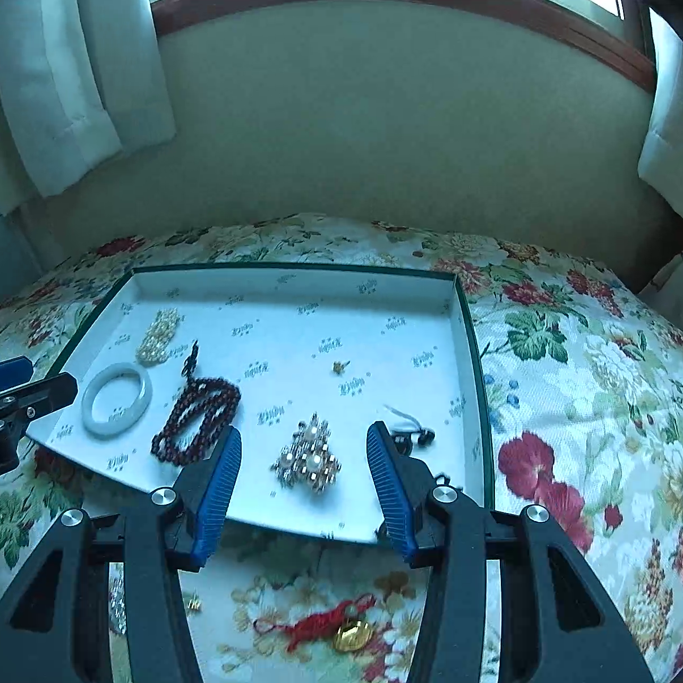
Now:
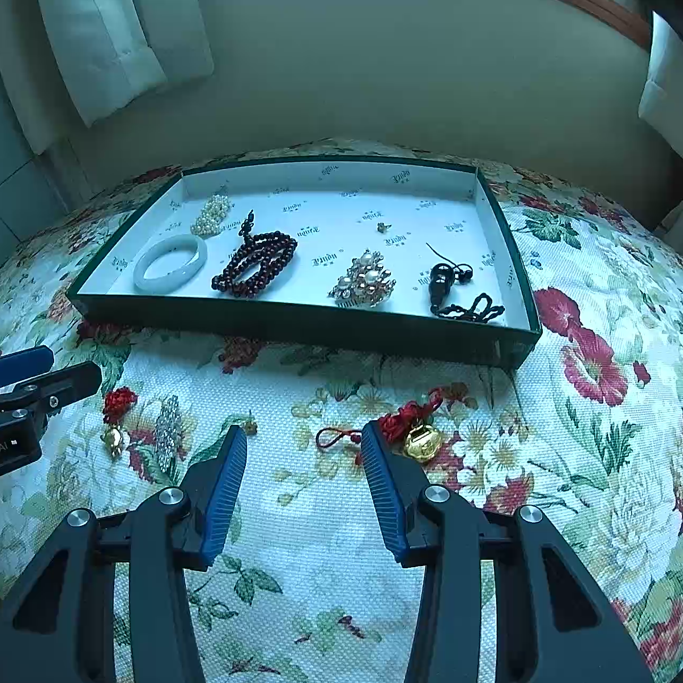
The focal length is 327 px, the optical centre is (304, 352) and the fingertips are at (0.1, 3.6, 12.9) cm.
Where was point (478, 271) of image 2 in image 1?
[442, 428]
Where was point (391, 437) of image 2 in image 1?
[321, 634]
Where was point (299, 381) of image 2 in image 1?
[238, 566]
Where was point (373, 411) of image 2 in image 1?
[308, 602]
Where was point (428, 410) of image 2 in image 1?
[360, 611]
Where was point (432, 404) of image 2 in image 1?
[364, 607]
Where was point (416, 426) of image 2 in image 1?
[346, 623]
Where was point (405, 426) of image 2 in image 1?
[335, 624]
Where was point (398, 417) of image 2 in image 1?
[329, 616]
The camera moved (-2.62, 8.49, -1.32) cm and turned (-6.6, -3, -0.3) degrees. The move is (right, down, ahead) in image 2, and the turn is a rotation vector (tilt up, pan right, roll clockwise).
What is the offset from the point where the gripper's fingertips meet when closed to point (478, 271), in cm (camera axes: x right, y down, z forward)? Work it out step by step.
Same point in image 1: (442, 428)
Lens distortion: too large to triangulate
Depth ≈ 20.8 cm
Right of the camera ≈ 12.6 cm
Down from the camera ≈ -5.9 cm
Offset = (right, down, depth) - fingertips = (12.6, -5.9, 20.8) - (0.1, 3.6, 12.9) = (12.5, -9.5, 7.9) cm
Between the fingers? no
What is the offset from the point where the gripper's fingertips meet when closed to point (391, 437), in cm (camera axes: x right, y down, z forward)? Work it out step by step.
Same point in image 1: (321, 634)
Lens distortion: too large to triangulate
Depth ≈ 14.3 cm
Right of the camera ≈ 4.0 cm
Down from the camera ≈ 3.9 cm
Offset = (right, down, depth) - fingertips = (4.0, 3.9, 14.3) - (0.1, 3.6, 12.9) = (3.9, 0.3, 1.4) cm
Between the fingers? maybe
